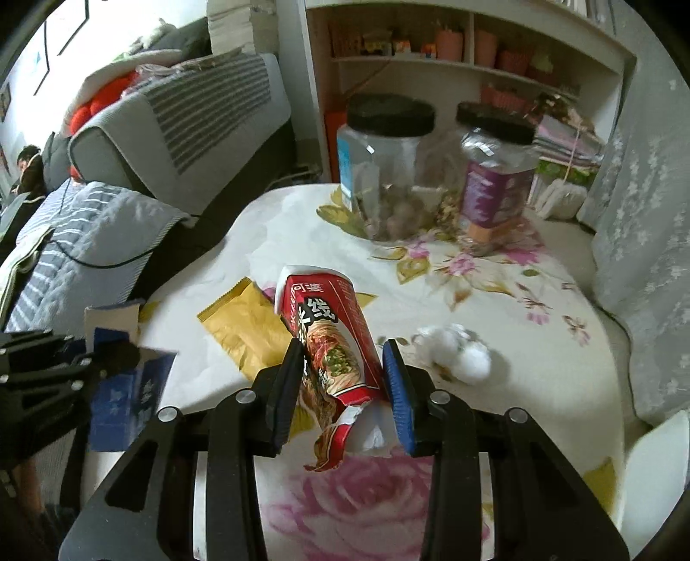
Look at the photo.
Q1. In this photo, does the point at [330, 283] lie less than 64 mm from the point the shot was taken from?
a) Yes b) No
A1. b

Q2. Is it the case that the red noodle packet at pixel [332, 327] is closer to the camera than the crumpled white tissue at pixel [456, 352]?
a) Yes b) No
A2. a

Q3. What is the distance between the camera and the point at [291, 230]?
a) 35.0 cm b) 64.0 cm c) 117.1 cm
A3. a

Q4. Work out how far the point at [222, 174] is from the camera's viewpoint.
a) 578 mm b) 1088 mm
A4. a

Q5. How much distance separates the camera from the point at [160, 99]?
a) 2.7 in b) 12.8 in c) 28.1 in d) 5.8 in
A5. b

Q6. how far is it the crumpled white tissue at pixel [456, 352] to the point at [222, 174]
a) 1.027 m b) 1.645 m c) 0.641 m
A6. c

